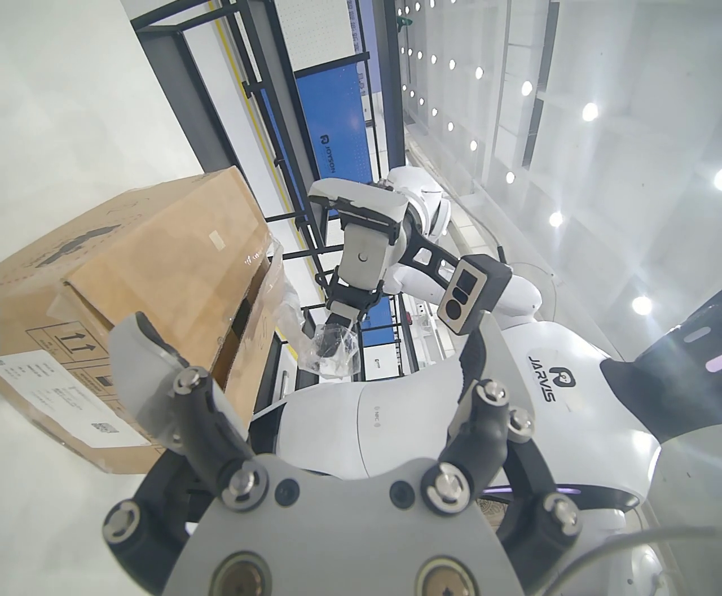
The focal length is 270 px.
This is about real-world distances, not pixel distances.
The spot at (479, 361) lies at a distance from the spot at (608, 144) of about 503.2 cm.
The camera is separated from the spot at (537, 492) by 6.4 cm.
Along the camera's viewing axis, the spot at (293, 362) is 258.0 cm out.
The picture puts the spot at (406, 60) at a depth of 534.6 cm.
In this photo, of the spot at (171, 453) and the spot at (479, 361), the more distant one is the spot at (479, 361).
